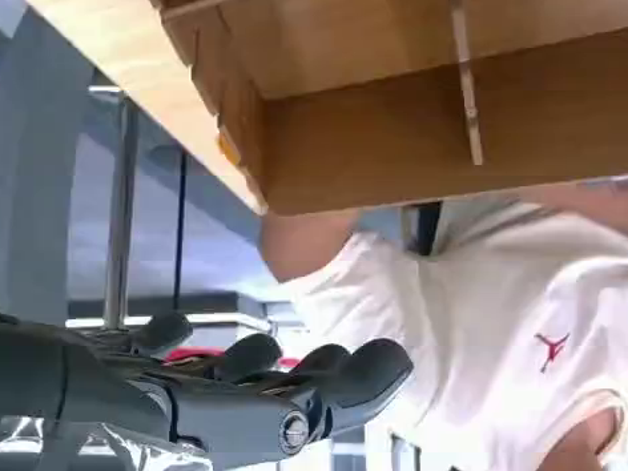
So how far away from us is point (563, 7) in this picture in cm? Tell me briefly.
Roughly 25.6 cm.
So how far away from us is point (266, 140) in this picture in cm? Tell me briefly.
Roughly 29.1 cm.
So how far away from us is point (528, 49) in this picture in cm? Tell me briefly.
Roughly 27.3 cm.
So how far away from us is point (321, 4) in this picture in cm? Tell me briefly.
Roughly 25.0 cm.
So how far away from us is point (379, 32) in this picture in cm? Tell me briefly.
Roughly 26.3 cm.
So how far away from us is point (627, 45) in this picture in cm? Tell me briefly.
Roughly 26.1 cm.
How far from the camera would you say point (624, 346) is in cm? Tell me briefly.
Depth: 83.0 cm.
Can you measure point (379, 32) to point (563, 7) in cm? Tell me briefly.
About 7.6 cm, straight-line.
